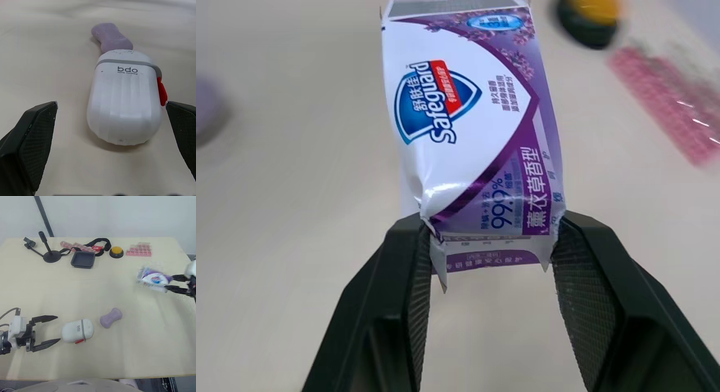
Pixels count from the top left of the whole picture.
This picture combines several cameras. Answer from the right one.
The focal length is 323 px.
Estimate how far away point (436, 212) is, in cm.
8.1
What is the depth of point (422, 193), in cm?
8.4
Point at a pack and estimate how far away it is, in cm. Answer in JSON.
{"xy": [471, 115], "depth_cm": 9.3}
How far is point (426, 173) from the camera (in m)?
0.083
